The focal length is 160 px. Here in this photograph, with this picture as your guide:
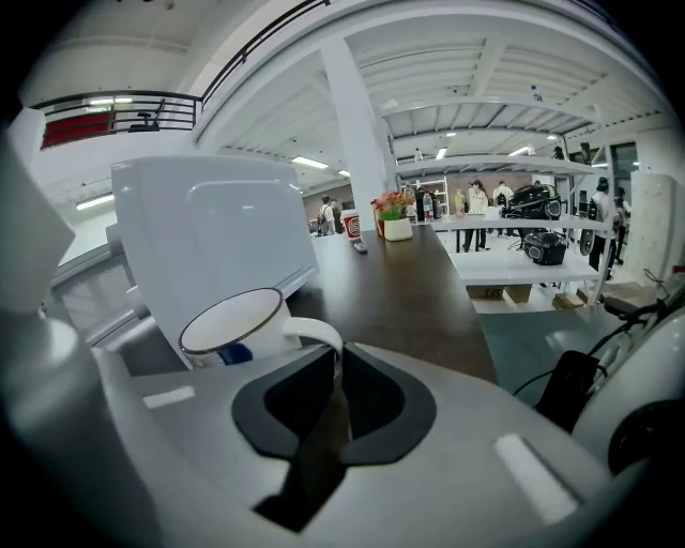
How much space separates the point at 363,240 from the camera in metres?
0.702

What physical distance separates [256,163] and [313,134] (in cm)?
323.7

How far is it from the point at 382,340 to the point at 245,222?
9.00 inches

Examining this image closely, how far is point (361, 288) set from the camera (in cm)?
28.9

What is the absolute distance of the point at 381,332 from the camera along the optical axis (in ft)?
0.574

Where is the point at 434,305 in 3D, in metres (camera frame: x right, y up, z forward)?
(0.125, -0.049, 0.199)

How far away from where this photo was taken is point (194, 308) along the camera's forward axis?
13.6cm

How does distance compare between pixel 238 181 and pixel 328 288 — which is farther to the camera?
pixel 328 288

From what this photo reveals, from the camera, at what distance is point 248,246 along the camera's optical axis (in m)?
0.205

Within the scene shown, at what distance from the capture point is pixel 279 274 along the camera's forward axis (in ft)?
0.840

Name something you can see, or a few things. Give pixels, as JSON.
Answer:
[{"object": "cup", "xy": [231, 326]}]

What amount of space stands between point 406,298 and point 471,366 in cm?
13.3

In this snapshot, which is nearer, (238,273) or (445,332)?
(445,332)

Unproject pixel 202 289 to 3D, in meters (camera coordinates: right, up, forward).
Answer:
(-0.154, -0.022, 0.147)

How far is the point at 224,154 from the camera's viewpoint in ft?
6.506

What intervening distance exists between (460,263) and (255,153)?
12.098ft

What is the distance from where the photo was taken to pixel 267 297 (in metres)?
0.124
